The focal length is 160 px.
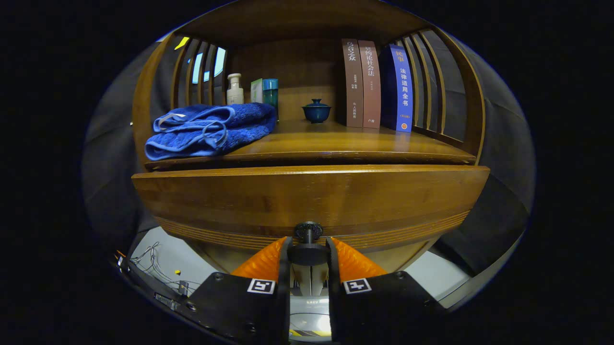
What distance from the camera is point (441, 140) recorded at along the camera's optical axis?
21.8 cm

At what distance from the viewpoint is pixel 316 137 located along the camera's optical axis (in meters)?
0.200

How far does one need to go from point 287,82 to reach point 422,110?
1.251ft

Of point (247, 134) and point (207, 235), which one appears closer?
point (207, 235)

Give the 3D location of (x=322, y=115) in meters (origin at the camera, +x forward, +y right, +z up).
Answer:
(0.332, 0.027, 0.167)

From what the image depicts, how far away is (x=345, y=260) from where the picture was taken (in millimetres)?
93

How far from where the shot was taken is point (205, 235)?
0.139m

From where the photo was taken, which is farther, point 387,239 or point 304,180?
point 387,239

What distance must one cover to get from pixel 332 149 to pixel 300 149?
0.100 feet

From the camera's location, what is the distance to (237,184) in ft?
0.379

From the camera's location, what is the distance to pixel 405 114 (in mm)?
263

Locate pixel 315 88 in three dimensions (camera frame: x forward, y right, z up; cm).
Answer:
(39.0, 1.4, 30.5)

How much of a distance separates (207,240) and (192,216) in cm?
3.6

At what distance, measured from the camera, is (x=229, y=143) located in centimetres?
14.4

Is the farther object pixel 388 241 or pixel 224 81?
pixel 224 81

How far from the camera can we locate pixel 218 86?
33.2 centimetres

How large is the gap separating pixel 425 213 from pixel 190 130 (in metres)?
0.286
